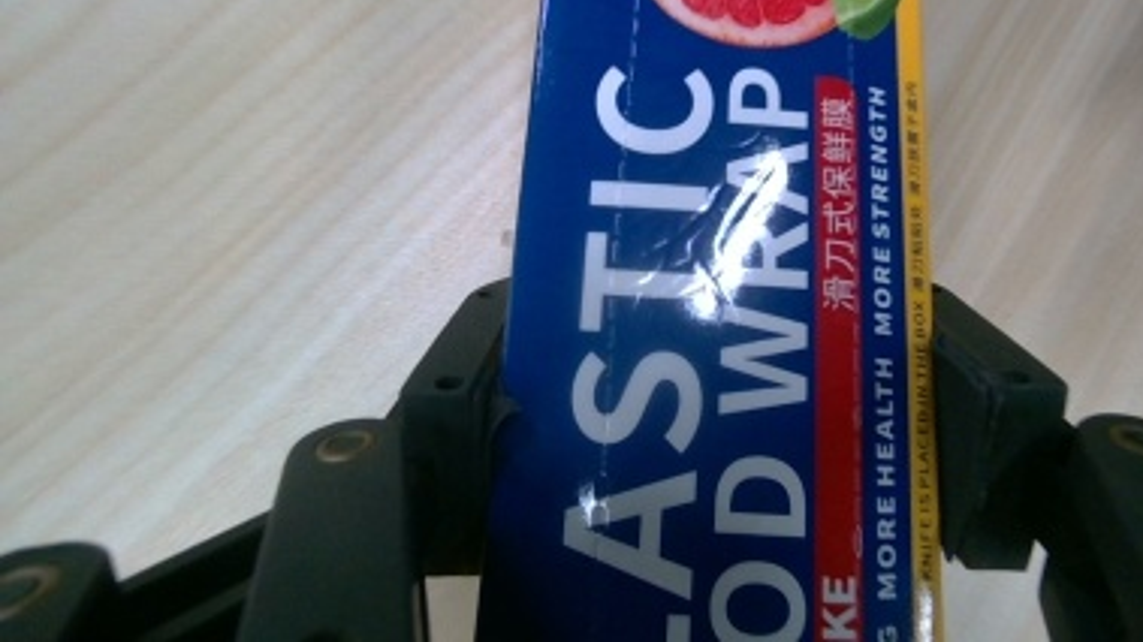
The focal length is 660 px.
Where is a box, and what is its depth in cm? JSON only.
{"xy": [716, 492], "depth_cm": 7.8}
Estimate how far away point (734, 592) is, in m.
0.075
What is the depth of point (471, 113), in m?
0.137
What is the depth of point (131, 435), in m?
0.116
